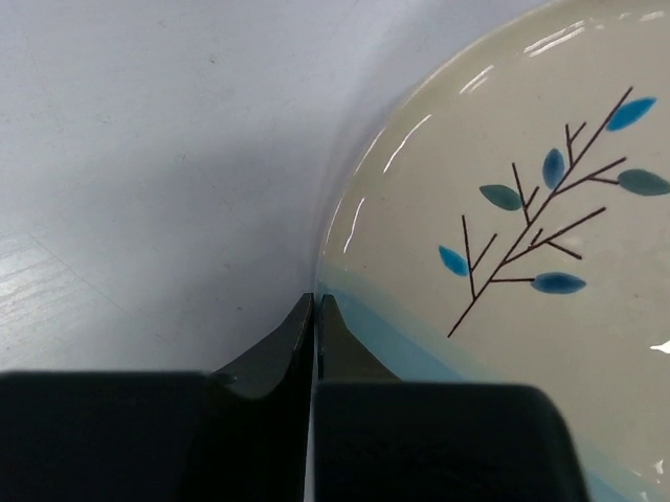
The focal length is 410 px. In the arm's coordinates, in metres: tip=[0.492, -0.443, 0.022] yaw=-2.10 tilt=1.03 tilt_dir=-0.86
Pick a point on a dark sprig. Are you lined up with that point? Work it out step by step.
Dark sprig: pixel (506, 260)
Spot straight below the gripper: (316, 302)
Offset right in the picture ≈ 0.058 m
Offset up in the picture ≈ 0.015 m
Picture right, in the arm's axes = (cos(yaw), sin(yaw)) = (cos(-2.10), sin(-2.10)) = (-0.505, -0.863)
Picture up, in the arm's axes = (-sin(yaw), cos(yaw)) = (0.863, -0.505)
Move = offset right × picture right + offset up × picture up = 0.058 × (-0.505, -0.863) + 0.015 × (0.863, -0.505) = (-0.016, -0.058) m
Target = tip + move = (0.492, -0.443) + (-0.016, -0.058) = (0.476, -0.501) m
Length of the move = √((-0.016)² + (-0.058)²) = 0.060 m
Lined up (within 0.02 m)? 0.060 ≥ 0.02, so no
